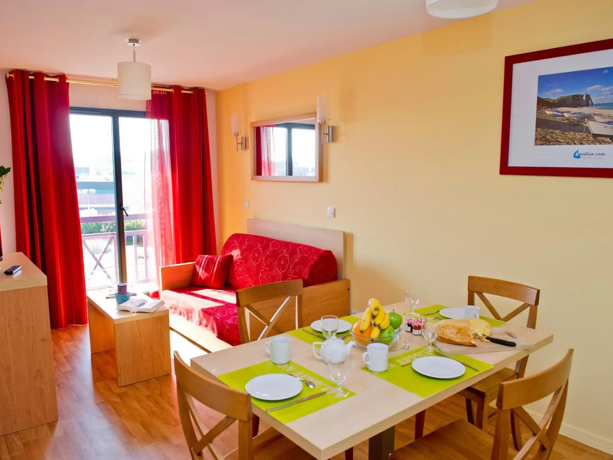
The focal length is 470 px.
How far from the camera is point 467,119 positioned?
2.96 m

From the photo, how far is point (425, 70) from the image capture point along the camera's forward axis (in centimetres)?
316

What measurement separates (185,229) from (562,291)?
383 centimetres

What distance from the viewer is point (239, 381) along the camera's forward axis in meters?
1.70

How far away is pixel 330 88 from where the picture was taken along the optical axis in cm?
391

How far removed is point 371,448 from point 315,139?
2.69 metres

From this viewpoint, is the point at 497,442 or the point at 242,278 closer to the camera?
the point at 497,442

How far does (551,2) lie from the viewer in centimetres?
253

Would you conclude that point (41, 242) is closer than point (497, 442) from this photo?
No

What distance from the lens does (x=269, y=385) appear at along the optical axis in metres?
1.64

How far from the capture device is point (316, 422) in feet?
4.67

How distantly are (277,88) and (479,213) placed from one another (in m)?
2.42

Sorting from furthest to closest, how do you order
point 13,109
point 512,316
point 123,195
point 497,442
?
point 123,195 → point 13,109 → point 512,316 → point 497,442

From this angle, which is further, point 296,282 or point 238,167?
point 238,167

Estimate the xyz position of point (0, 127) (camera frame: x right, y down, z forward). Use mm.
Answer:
(-2799, -940, 4249)

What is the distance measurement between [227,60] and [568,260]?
9.63 ft

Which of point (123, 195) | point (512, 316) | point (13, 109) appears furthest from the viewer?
point (123, 195)

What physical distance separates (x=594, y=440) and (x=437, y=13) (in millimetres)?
2347

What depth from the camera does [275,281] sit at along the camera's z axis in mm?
4027

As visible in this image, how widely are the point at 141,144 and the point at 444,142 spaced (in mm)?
3361

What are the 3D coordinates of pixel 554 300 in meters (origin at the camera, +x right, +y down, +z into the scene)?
(1.39, 0.39, 2.65)

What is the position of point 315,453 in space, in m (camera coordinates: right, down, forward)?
(0.02, 0.63, 1.32)

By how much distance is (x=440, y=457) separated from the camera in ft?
5.70
